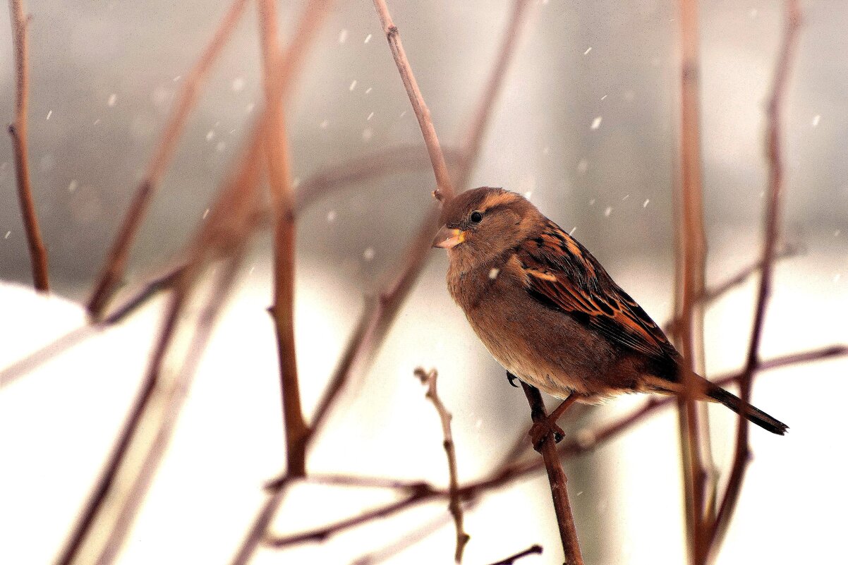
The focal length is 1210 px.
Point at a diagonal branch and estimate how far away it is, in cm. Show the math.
Location: (451, 459)
Edges: (431, 371), (461, 561)
Size in pixels = sqrt((461 - 431)^2 + (561 - 371)^2) = 192 px
Real size: about 5.7 cm
Depth = focal length * real size / size in pixels = 1210 * 5.7 / 192 = 35.9 cm
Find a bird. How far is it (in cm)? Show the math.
Location: (557, 309)
Edges: (440, 220), (784, 434)
Size in pixels = sqrt((784 - 440)^2 + (434 - 220)^2) = 405 px
Real size: about 16.0 cm
Depth = focal length * real size / size in pixels = 1210 * 16.0 / 405 = 47.8 cm
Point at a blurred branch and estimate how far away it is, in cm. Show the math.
Location: (535, 464)
Edges: (272, 544), (844, 345)
Size in pixels = sqrt((844 - 272)^2 + (544 - 345)^2) = 606 px
Real size: about 17.5 cm
Depth = focal length * real size / size in pixels = 1210 * 17.5 / 606 = 34.9 cm
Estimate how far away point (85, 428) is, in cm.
49.2
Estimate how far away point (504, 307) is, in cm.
47.3
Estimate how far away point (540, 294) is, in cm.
48.0
